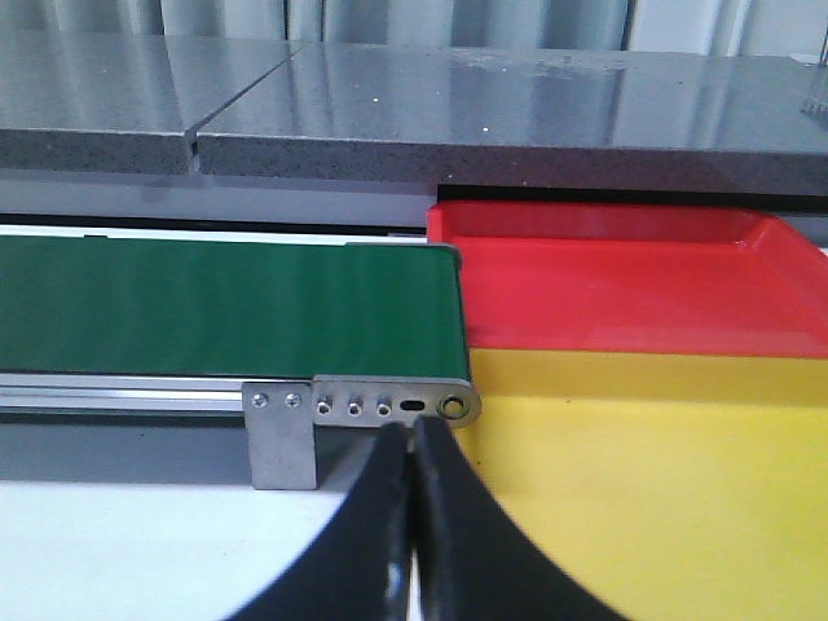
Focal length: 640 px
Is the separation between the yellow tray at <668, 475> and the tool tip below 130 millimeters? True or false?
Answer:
False
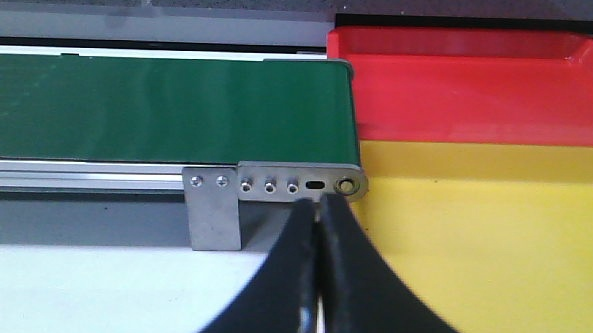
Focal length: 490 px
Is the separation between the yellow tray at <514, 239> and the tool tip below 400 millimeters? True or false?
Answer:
True
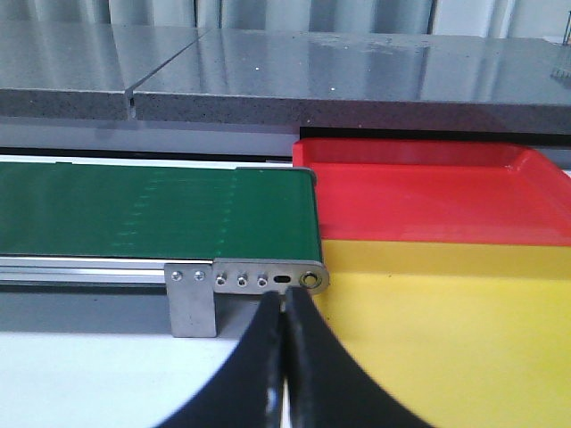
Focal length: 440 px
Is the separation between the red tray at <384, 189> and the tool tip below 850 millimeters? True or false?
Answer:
True
